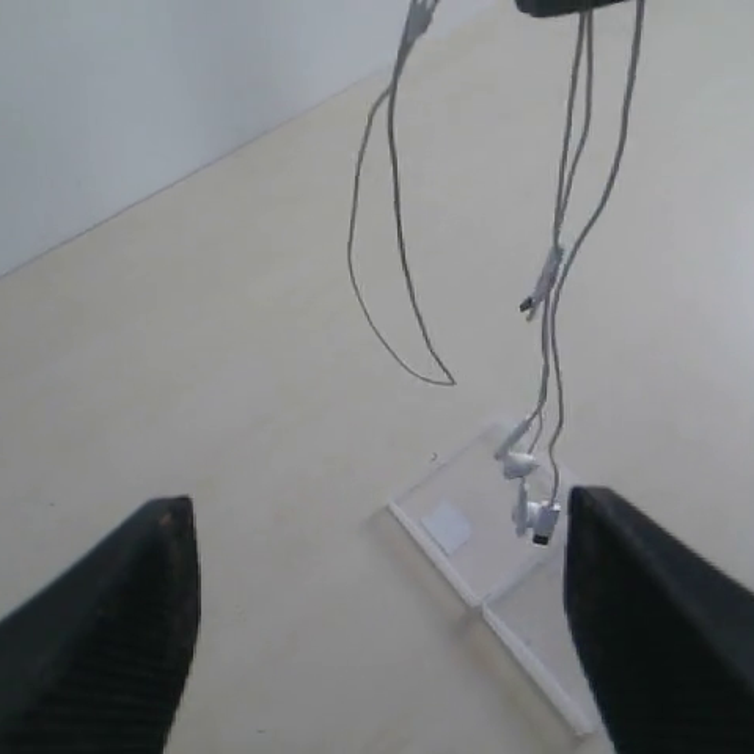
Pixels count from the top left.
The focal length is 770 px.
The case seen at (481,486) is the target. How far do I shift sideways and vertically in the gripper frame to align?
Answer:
To center the case seen at (481,486) on the tool axis, the gripper moves 7.8 centimeters to the right and 21.5 centimeters down.
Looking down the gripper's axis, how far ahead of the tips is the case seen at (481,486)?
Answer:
37.5 centimeters from the fingertips.
